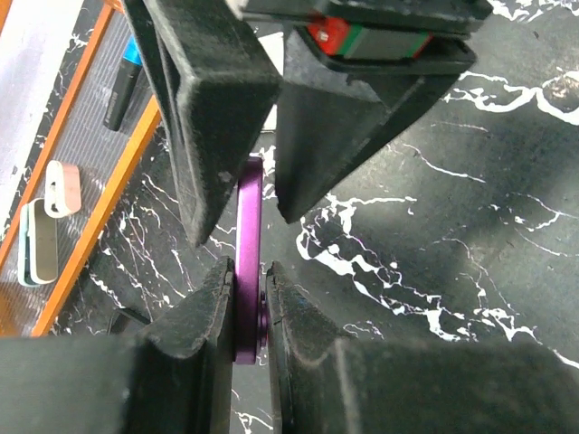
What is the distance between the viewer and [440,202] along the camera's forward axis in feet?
0.799

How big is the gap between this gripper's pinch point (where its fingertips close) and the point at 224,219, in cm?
19.3

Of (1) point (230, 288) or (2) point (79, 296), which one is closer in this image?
(1) point (230, 288)

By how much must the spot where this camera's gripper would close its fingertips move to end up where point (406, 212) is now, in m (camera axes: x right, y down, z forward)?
(0.088, -0.022, 0.105)

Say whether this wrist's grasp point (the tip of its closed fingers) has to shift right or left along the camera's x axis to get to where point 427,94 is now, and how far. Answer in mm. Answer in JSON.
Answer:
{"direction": "right", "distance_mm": 55}

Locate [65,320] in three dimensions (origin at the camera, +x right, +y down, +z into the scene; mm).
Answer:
(-283, 131, 468)

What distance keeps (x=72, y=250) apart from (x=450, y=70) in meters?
0.459

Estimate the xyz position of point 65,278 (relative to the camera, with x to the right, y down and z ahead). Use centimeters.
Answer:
(-26.1, 7.1, 43.4)

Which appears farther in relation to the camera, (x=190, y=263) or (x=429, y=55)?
(x=190, y=263)

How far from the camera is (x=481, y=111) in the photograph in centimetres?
23.6

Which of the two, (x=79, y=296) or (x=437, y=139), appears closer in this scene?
(x=437, y=139)

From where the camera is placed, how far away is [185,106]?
0.247 feet

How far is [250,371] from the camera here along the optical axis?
307 mm

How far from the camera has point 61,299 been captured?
0.439m

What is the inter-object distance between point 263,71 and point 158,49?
0.179 feet

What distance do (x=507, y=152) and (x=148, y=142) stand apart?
32.8 cm

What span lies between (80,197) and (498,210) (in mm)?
418

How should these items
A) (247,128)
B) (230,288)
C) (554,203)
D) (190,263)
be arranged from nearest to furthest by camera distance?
(247,128) < (230,288) < (554,203) < (190,263)

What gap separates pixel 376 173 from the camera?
26.7 centimetres

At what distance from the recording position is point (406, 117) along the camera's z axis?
4.86 inches

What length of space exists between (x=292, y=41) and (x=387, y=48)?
0.060m

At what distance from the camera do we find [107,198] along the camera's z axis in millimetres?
400

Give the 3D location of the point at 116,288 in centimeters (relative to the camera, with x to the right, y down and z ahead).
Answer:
(-19.1, 7.9, 41.4)

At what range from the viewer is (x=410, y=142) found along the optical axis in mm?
257

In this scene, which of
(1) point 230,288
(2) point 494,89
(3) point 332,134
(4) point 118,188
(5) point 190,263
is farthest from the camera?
(4) point 118,188

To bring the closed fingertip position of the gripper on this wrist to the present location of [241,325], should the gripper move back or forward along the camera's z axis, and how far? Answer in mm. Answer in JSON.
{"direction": "back", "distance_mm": 31}

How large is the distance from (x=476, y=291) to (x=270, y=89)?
19.6 cm
